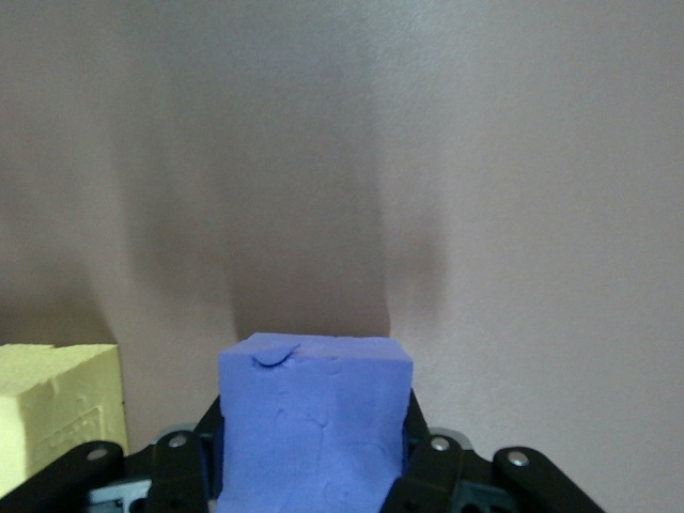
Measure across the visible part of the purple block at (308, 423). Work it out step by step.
Actual span ≈ 5.4 cm
Edge pixels: (226, 422), (402, 425)
Span in the image = √((402 − 226)² + (425 − 422)²) = 176 px
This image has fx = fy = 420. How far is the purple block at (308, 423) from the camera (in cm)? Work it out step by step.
Distance = focal length × actual span ÷ span in the image = 420 × 5.4 ÷ 176 = 12.9 cm
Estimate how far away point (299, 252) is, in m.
0.191
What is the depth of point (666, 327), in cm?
18.6
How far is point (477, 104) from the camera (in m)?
0.180
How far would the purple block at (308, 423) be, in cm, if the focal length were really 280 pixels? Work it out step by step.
Distance = focal length × actual span ÷ span in the image = 280 × 5.4 ÷ 176 = 8.6 cm
